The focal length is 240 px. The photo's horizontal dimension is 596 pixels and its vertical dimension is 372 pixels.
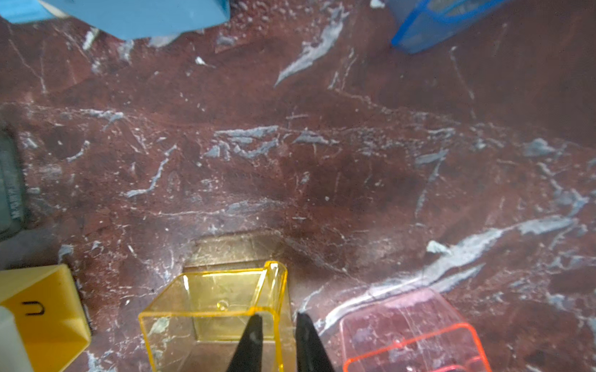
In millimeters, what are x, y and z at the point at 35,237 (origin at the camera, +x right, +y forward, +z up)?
(-145, 121, -27)

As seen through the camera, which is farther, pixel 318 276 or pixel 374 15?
pixel 318 276

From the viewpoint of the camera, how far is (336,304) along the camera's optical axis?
12.5 centimetres

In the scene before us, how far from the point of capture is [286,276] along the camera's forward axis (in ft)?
0.401

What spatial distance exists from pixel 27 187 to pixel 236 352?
0.458 ft

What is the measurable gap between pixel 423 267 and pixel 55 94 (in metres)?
0.192

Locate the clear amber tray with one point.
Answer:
[215,335]

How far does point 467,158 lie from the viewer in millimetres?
110

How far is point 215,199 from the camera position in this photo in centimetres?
11.5

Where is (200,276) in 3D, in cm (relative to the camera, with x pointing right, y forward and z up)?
(-5.1, 12.1, -4.3)

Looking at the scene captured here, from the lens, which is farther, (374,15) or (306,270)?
(306,270)

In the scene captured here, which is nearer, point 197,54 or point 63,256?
point 197,54

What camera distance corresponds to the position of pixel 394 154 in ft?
0.361

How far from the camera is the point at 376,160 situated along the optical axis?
11.1cm

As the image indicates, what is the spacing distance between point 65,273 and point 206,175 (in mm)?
97

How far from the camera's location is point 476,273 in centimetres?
12.0

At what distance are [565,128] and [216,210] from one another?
0.151m

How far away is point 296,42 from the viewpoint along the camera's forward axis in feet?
0.333
